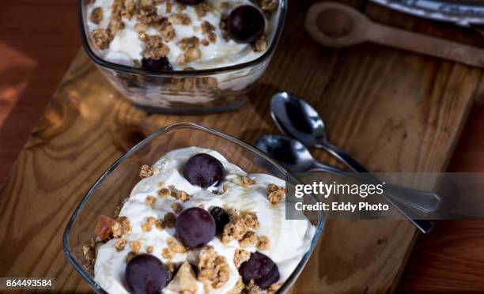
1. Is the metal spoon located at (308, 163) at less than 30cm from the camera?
No.
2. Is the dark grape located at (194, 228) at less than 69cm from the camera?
Yes.
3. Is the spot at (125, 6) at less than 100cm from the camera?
Yes.
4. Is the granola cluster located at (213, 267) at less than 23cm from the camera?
No.
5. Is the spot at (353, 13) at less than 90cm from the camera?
Yes.
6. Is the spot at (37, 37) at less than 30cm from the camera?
No.
